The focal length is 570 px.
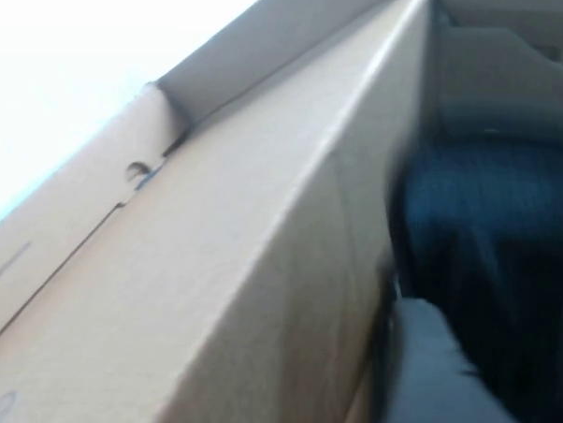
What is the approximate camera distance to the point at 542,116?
277 millimetres

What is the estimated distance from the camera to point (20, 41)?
31.1 centimetres

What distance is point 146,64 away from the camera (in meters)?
0.378

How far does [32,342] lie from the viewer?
23.1 cm

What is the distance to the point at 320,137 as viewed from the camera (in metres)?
0.190

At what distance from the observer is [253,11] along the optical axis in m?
0.313

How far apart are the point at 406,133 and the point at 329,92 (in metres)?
0.047

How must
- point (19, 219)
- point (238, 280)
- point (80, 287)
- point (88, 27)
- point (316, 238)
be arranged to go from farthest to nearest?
point (88, 27) → point (19, 219) → point (80, 287) → point (316, 238) → point (238, 280)

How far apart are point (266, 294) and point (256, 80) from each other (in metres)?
0.205

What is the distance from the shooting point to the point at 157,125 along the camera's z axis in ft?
1.173

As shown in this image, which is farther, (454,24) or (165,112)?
(165,112)

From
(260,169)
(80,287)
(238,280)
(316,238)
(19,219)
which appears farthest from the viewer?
(19,219)

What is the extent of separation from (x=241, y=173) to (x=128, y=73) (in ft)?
0.611

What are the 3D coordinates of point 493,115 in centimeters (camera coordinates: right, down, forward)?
(10.5, -4.8, 28.6)

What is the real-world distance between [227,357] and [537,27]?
209 mm

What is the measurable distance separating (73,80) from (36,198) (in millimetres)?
81

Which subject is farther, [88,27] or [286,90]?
[88,27]

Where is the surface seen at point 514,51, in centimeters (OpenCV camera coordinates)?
(10.8, -7.4, 26.8)

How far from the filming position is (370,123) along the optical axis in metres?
0.213

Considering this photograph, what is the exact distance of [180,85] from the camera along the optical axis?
1.185 feet

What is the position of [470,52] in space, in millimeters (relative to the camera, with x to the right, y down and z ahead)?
(90, -75, 274)

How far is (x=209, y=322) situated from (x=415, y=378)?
7.1cm
